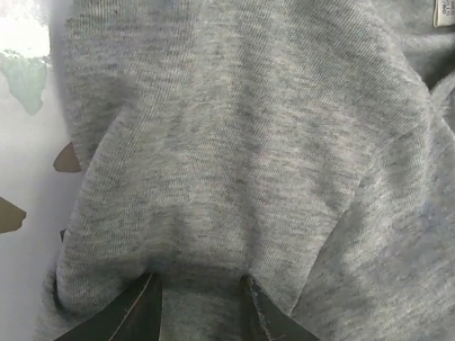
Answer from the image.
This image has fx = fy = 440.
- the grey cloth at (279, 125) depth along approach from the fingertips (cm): 2.6
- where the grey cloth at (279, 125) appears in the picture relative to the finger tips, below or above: above
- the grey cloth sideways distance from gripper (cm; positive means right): 2.5
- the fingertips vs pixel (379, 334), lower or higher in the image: higher
